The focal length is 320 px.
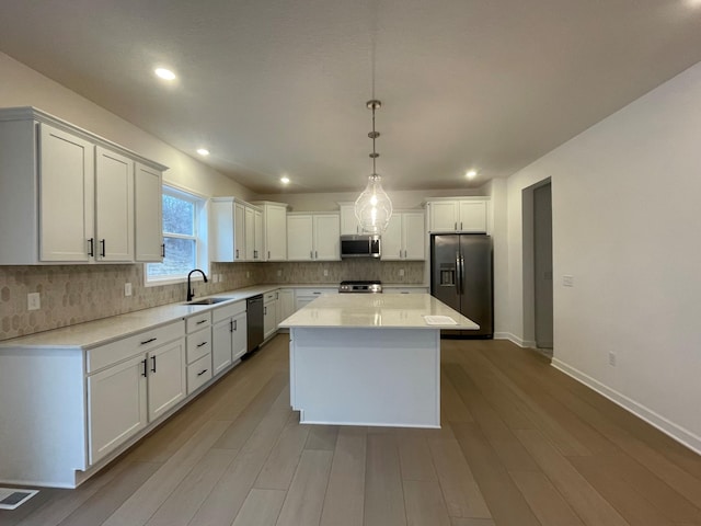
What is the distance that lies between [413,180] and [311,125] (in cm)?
258

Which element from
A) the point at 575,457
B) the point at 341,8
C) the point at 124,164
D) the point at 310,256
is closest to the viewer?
the point at 341,8

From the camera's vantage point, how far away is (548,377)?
354 cm

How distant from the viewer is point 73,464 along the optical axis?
190 cm

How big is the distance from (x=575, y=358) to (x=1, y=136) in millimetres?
5126

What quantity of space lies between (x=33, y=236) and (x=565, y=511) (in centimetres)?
337

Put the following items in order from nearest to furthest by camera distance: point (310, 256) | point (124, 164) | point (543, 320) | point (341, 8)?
point (341, 8)
point (124, 164)
point (543, 320)
point (310, 256)

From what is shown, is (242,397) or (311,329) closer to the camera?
(311,329)

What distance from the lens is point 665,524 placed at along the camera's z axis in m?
1.59

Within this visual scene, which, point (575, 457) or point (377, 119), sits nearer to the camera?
point (575, 457)

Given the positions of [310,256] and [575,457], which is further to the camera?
[310,256]

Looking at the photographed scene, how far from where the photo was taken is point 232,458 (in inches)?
85.0

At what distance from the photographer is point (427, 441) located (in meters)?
2.35

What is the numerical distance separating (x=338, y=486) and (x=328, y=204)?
492 centimetres

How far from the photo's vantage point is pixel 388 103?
2.65 metres

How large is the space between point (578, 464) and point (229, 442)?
239cm

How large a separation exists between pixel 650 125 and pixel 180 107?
12.6ft

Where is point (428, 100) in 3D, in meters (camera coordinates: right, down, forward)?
(0.64, -1.32, 2.60)

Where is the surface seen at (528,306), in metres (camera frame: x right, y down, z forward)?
(2.63, 0.64, 4.71)

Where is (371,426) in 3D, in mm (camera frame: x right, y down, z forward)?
(172, 1321, 2574)

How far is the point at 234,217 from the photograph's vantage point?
4.51 meters

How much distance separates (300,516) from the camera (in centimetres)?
166

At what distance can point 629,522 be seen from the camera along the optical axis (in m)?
1.61
